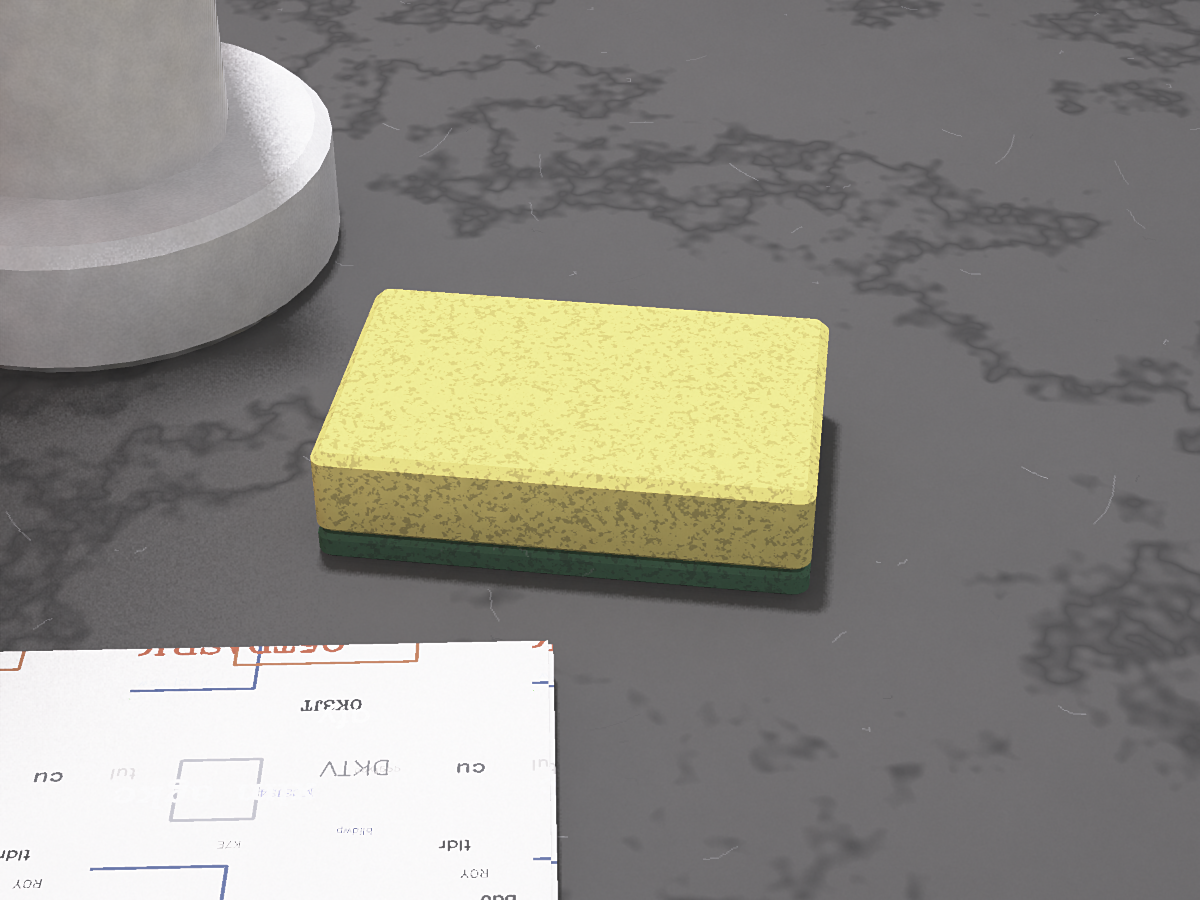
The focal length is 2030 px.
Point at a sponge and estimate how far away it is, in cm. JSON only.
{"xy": [577, 441], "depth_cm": 42.1}
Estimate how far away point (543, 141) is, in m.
0.583
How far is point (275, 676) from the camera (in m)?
0.389
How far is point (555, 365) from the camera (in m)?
0.444
